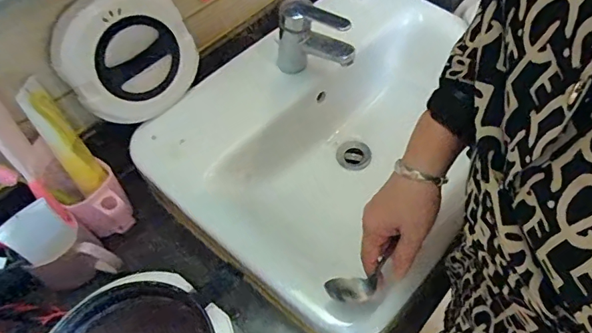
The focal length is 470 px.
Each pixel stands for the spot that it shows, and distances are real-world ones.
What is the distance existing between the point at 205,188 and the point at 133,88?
166 millimetres

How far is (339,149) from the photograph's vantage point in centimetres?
78.9

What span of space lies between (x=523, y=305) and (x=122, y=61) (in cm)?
55.6

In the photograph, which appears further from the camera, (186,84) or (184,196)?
(186,84)

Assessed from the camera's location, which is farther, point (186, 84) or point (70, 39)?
point (186, 84)

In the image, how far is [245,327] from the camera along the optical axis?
0.618 metres

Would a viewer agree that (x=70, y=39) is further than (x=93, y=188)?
No

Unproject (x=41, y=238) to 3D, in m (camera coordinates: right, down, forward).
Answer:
(-0.283, 0.082, 0.585)

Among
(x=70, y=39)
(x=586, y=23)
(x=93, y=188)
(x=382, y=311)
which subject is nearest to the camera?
(x=586, y=23)

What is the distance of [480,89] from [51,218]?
1.679ft

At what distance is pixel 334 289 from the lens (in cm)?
49.7

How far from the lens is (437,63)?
0.799 metres

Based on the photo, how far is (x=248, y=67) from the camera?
743mm

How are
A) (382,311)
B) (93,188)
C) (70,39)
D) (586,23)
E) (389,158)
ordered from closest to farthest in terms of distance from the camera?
(586,23), (382,311), (70,39), (93,188), (389,158)

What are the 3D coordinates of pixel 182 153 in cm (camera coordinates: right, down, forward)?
(-14.6, -1.7, 65.4)

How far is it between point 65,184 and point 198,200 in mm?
172

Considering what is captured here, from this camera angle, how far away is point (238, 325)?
0.619m

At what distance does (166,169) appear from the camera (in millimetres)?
635

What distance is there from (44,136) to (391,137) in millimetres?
495

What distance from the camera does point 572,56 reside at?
0.188m

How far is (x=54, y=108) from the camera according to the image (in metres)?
0.621

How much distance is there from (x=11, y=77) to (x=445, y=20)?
0.627m

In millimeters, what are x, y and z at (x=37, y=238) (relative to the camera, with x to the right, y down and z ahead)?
(-286, 81, 583)
